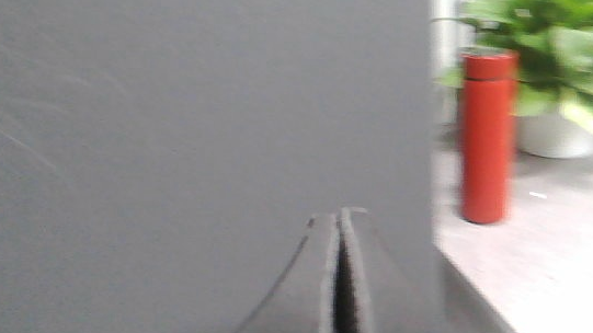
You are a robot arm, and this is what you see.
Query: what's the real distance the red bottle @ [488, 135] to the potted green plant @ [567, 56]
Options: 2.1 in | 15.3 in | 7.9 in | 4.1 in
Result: 7.9 in
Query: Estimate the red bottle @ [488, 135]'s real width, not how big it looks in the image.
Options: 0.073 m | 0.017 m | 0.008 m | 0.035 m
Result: 0.073 m
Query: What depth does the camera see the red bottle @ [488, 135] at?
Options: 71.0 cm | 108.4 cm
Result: 71.0 cm
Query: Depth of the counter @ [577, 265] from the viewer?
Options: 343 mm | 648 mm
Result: 648 mm
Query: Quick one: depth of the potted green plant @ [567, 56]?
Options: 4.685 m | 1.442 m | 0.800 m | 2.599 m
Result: 0.800 m
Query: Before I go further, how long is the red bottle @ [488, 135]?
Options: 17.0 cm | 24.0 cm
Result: 24.0 cm
